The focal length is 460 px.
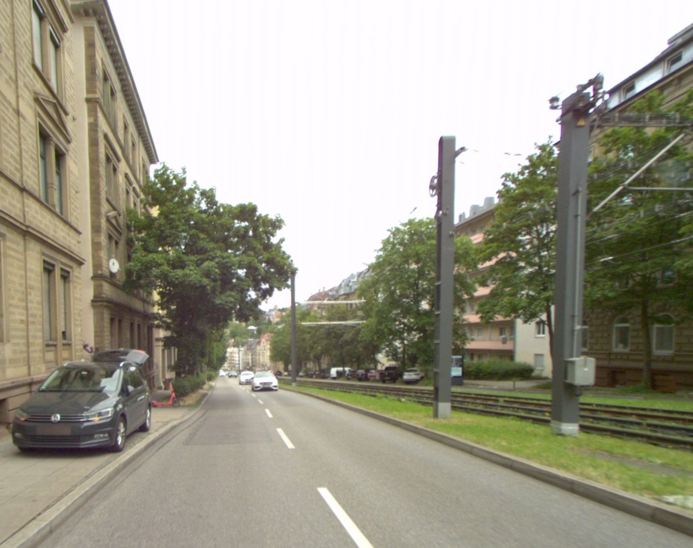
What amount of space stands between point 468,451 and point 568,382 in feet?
8.29

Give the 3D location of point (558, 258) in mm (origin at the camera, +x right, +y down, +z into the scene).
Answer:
(3755, -161, 10224)

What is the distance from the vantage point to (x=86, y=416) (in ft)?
21.0

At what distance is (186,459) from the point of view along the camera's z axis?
7835 mm

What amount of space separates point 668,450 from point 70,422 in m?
10.3

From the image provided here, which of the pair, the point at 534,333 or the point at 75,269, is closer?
the point at 75,269

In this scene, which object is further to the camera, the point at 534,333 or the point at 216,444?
the point at 534,333

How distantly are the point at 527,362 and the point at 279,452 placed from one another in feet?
122

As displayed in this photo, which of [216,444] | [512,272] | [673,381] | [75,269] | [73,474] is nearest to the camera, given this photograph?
[73,474]

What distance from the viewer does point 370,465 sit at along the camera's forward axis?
7.83m

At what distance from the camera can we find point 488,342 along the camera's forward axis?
51.0 m

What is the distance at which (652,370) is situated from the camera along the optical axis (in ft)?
84.9

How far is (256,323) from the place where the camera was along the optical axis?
82.3ft

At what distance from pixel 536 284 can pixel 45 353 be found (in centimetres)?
2601

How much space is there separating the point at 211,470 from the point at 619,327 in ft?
104

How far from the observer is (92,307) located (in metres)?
16.3

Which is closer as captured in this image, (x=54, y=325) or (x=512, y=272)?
(x=54, y=325)

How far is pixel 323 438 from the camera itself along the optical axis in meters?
10.8

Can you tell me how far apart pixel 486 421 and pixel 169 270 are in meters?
12.1

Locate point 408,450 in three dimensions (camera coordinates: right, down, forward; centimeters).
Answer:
(119, 350, 926)

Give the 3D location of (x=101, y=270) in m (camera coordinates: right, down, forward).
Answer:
(-9.56, -0.33, 16.58)

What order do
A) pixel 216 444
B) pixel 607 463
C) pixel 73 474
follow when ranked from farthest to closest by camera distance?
pixel 216 444, pixel 607 463, pixel 73 474

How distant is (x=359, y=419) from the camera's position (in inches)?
569
